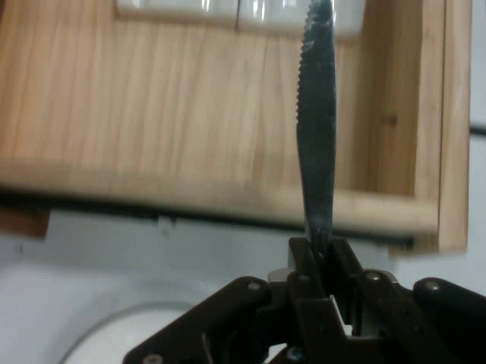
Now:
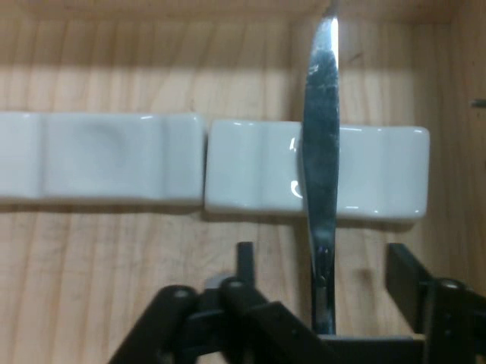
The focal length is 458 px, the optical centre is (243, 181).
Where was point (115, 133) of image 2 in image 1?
out of view
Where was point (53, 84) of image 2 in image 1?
out of view
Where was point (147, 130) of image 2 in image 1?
out of view
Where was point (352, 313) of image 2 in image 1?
hidden
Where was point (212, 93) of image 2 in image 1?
out of view
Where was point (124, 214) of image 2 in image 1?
[189, 30]
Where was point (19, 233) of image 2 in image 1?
[129, 36]
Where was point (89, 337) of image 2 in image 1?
[169, 92]
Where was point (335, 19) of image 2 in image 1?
out of view
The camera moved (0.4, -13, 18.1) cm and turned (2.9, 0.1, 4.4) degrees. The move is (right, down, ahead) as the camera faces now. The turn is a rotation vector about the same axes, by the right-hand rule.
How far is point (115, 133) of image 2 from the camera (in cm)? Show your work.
Same point in image 1: out of view, so can't triangulate
Estimated depth ≈ 23.1 cm
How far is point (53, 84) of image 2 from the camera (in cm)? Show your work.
Same point in image 1: out of view, so can't triangulate
Estimated depth ≈ 26.4 cm
